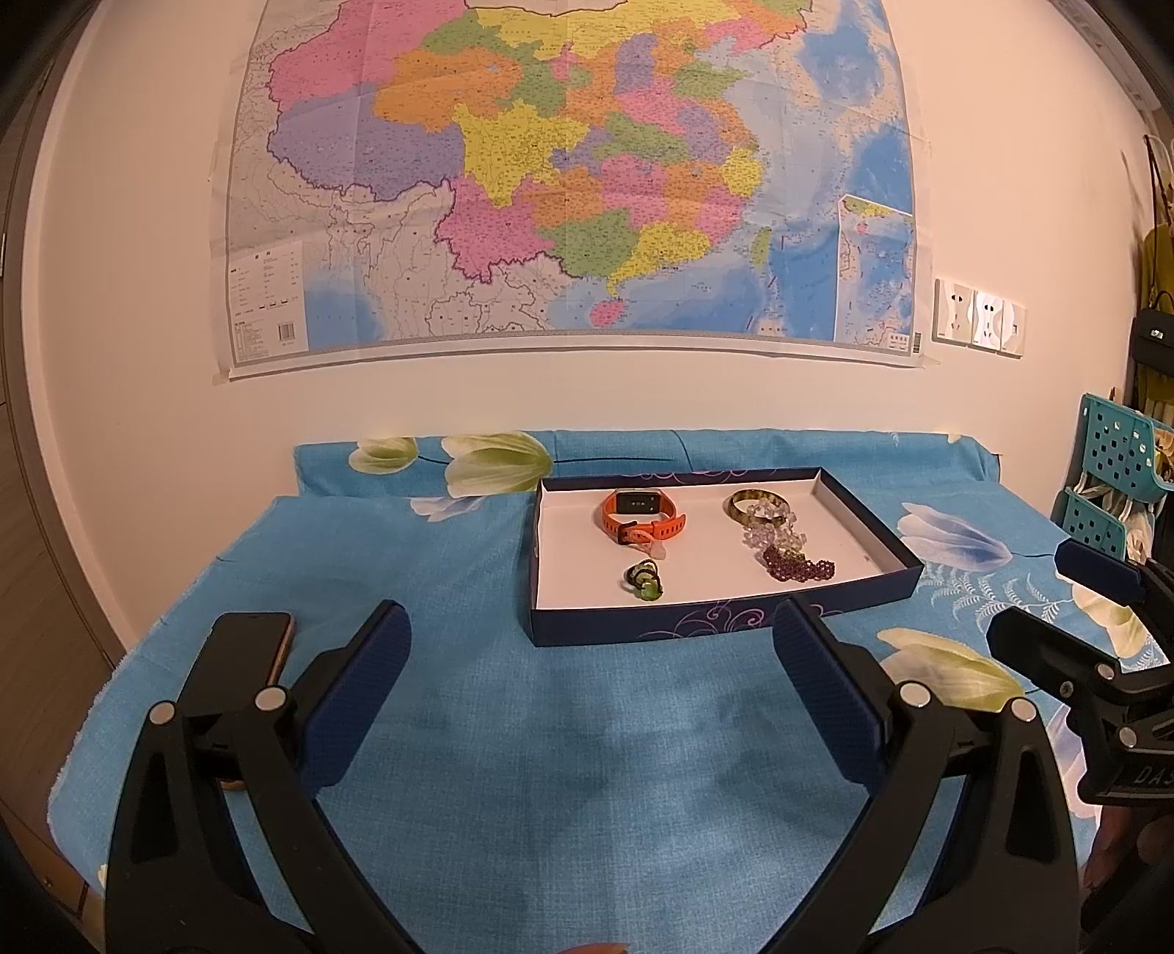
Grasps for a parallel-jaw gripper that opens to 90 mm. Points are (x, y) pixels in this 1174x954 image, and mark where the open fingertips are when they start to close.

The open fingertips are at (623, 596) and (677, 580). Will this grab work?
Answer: Yes

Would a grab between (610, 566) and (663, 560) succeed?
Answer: No

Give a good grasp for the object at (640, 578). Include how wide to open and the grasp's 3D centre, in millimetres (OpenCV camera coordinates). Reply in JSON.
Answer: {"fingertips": [[615, 581], [671, 575]], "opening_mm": 43, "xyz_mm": [39, 77, 326]}

